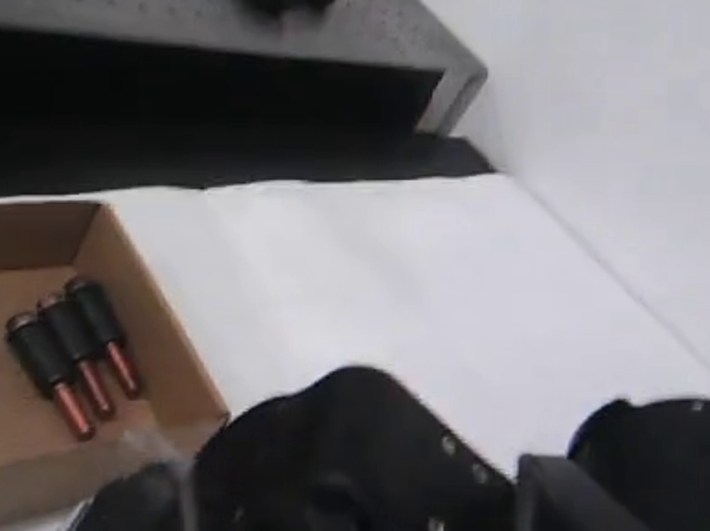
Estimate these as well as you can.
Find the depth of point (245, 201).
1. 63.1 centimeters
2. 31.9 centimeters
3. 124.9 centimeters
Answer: 1
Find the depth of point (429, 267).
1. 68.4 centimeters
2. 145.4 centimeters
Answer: 1
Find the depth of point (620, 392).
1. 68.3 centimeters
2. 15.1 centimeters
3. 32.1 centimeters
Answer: 1
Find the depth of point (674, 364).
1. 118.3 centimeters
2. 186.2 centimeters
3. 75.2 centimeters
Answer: 3
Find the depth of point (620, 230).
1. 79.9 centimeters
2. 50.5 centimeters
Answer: 1
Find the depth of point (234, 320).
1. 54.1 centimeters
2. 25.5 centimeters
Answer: 1
